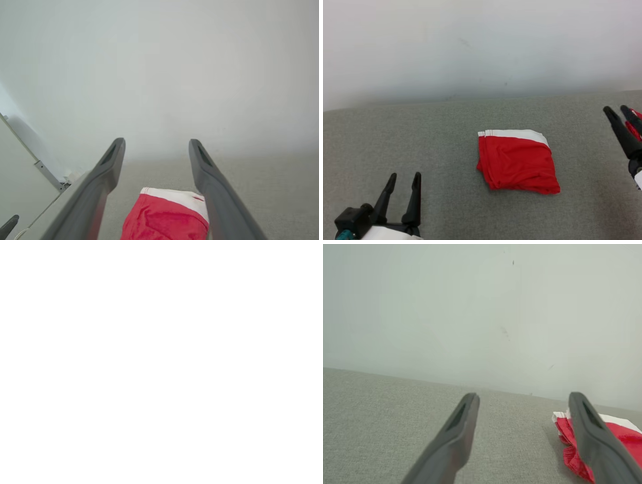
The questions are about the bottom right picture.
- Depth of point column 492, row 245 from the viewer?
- around 50.5 cm
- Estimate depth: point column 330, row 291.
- around 53.3 cm
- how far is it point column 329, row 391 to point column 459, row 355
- around 31.2 cm
